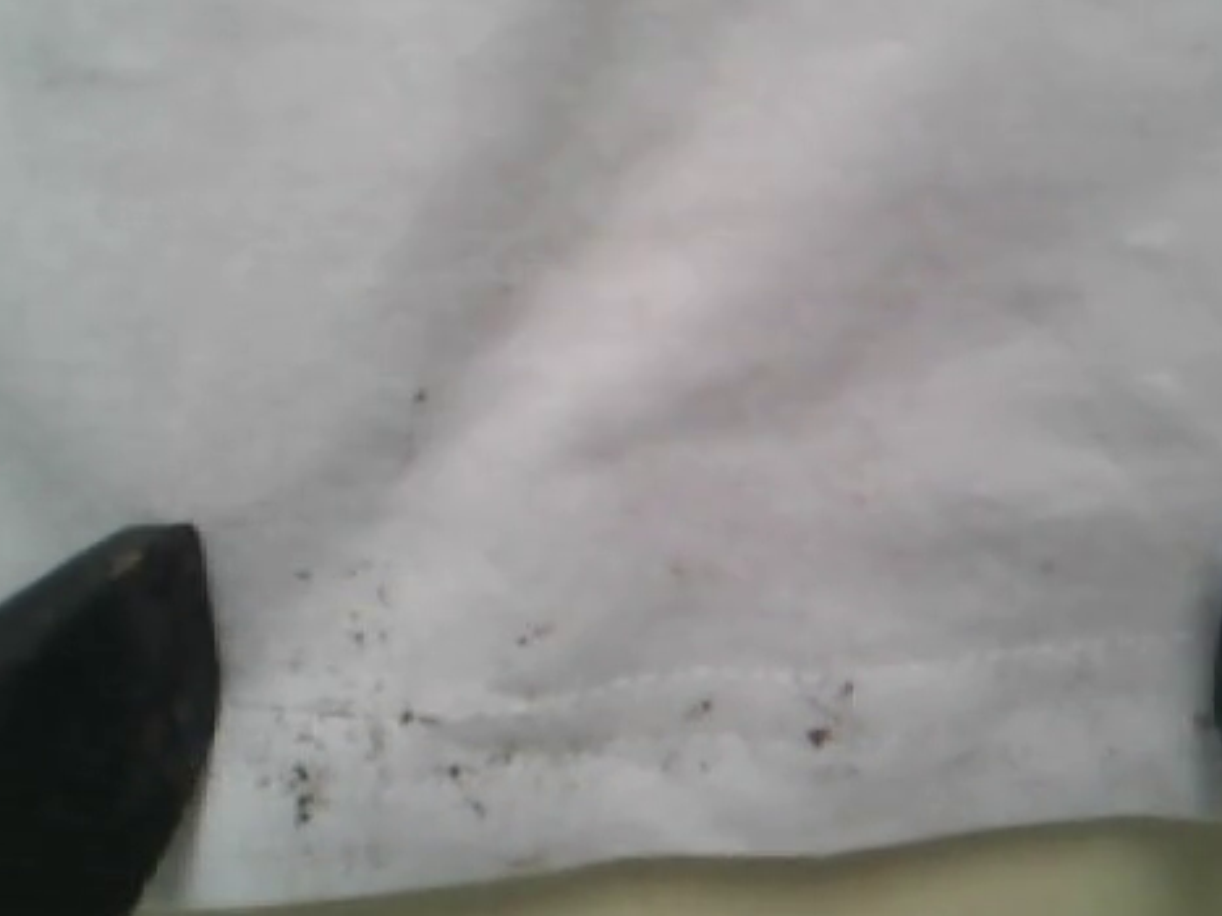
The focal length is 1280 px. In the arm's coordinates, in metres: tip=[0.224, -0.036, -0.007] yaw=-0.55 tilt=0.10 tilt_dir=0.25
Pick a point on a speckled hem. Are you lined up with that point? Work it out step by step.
Speckled hem: at (663, 710)
Where the gripper would land: (725, 615)
Offset right in the image ≈ -0.006 m
Offset up in the image ≈ -0.008 m
Image right, in the arm's axes = (cos(yaw), sin(yaw)) = (cos(-0.55), sin(-0.55)) = (0.853, -0.523)
Image up, in the arm's axes = (-sin(yaw), cos(yaw)) = (0.523, 0.853)
Move = offset right · image right + offset up · image up = -0.006 · (0.853, -0.523) + (-0.008) · (0.523, 0.853) = (-0.009, -0.004) m
New position = tip + move = (0.224, -0.036) + (-0.009, -0.004) = (0.215, -0.040) m
Length of the move = √((-0.009)² + (-0.004)²) = 0.010 m
Lined up (within 0.02 m)? 0.010 < 0.02, so yes
